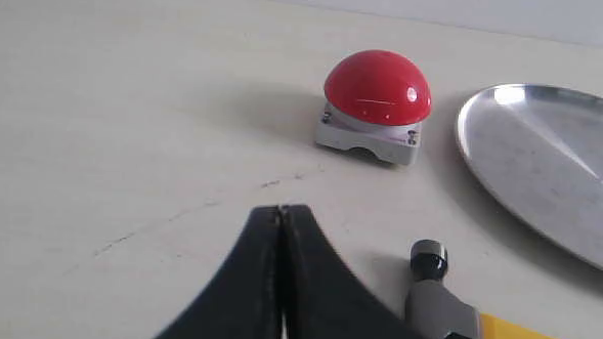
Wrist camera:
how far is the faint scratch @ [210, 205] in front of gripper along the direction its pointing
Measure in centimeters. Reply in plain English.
Only counting the approach direction, the faint scratch @ [210, 205] is forward of the fingertip plane by 21.5 cm.
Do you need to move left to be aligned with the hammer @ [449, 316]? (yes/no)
no
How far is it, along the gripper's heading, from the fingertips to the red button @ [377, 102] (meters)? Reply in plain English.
Measured along the approach axis, the fingertips are short of the red button @ [377, 102] by 0.282 m.
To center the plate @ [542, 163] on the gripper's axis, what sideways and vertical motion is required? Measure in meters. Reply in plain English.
To center the plate @ [542, 163] on the tool axis, the gripper moves 0.238 m right and 0.133 m down.
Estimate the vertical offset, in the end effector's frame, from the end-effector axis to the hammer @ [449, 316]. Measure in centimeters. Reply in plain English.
In gripper coordinates, the vertical correction needed to align with the hammer @ [449, 316] is 13.3 cm down.
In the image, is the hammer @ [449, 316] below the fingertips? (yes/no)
Yes.
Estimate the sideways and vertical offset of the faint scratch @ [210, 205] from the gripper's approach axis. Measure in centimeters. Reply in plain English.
In the gripper's own frame, pointing the fingers straight at the faint scratch @ [210, 205] calls for a shift of 4.7 cm left and 12.1 cm down.
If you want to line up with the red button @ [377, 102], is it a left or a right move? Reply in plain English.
To grasp the red button @ [377, 102], the jaws have to slide right.
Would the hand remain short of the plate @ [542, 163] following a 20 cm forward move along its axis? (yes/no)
yes
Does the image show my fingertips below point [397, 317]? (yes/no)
No.
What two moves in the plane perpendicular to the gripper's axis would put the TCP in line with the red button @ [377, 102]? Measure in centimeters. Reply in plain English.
In the end effector's frame, pointing the fingers straight at the red button @ [377, 102] calls for a shift of 8.2 cm right and 6.7 cm down.
